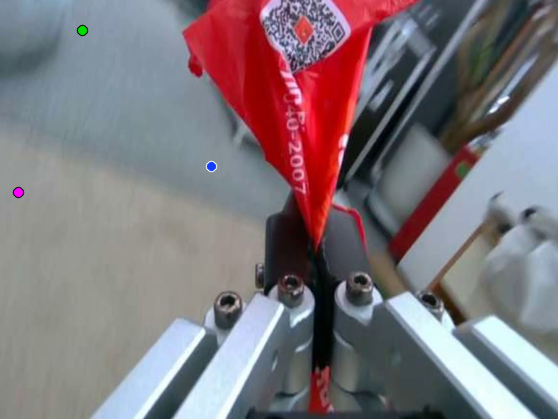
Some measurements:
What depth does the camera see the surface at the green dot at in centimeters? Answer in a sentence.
The surface at the green dot sits about 116.9 cm away.
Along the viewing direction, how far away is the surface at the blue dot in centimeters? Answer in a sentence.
I'd say 112.7 cm.
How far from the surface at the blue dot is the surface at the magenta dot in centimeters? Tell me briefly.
roughly 60.6 cm
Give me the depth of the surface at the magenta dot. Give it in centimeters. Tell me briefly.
Approximately 58.0 cm.
